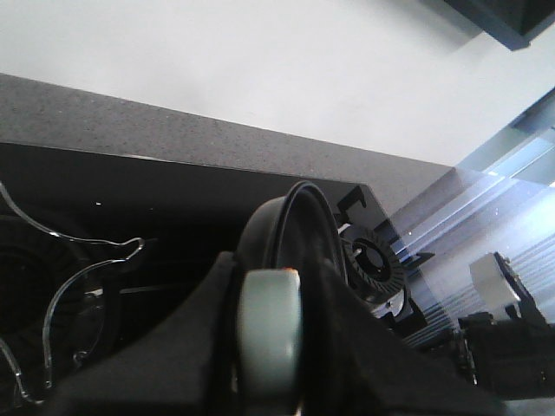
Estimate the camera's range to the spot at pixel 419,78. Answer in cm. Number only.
74.9

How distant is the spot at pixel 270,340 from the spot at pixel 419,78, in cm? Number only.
74.0

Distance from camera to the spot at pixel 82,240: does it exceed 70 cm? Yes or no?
No.

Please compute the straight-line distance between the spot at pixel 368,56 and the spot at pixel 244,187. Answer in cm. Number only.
28.0

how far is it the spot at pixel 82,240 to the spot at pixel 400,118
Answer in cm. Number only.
65.1

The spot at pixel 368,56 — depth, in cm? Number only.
65.4

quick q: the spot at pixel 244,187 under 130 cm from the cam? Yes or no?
Yes.

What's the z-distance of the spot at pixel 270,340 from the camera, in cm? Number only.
8.9

